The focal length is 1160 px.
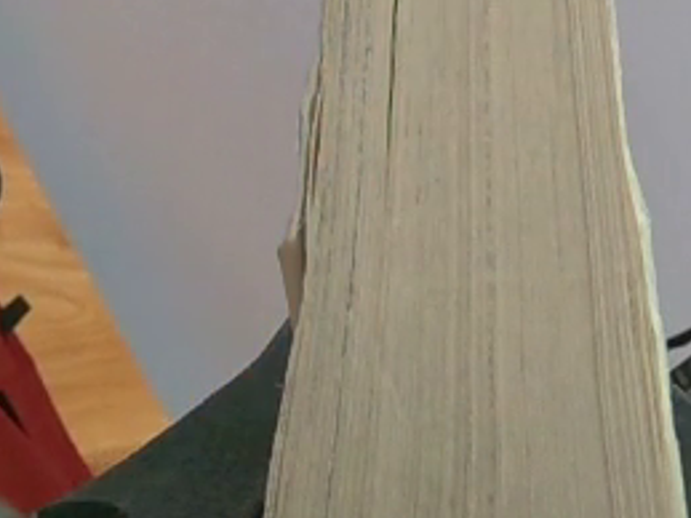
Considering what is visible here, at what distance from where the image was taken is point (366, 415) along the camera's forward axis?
0.073 m

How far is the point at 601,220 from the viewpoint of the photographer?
80 millimetres

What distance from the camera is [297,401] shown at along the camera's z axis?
74mm

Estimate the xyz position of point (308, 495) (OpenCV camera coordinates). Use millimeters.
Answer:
(-2, 14, 70)

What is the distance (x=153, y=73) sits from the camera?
91.7 centimetres

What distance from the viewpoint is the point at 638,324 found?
7.5 centimetres

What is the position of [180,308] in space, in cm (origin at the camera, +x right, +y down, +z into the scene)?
(-12.3, 3.6, 90.7)

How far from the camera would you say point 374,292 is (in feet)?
0.256

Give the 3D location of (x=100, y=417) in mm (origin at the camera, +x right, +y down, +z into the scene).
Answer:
(-151, 97, 752)

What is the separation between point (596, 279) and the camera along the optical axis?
0.253 ft

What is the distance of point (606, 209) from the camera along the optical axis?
0.264 ft

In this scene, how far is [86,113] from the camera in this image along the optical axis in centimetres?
92.6

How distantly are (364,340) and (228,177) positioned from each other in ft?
2.739

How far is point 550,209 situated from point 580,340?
0.011 m

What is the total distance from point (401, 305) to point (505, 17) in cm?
2.9

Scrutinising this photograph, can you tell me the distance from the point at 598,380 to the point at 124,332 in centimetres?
86.1
